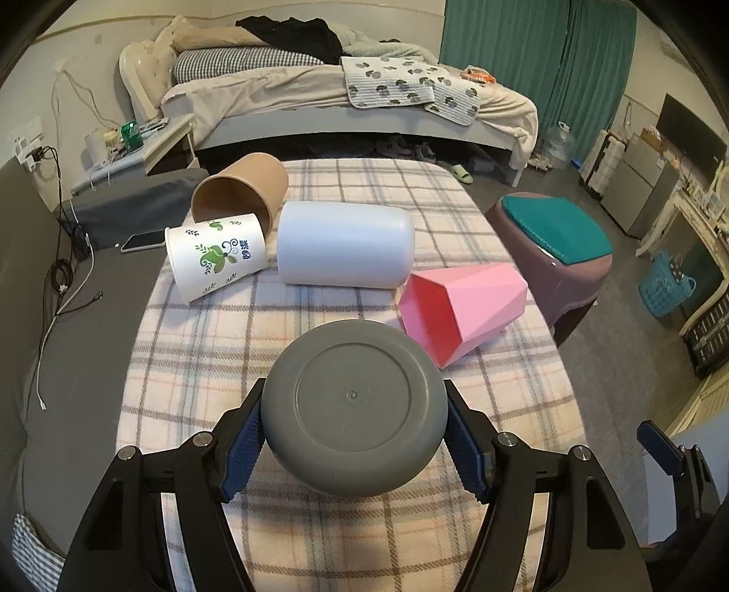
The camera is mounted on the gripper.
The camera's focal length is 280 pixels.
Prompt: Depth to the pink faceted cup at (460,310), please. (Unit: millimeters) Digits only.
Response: 163

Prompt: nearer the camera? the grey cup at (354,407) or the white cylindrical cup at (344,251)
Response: grey cup

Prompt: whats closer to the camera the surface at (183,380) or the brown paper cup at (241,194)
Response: surface at (183,380)

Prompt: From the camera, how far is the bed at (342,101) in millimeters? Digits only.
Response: 1005

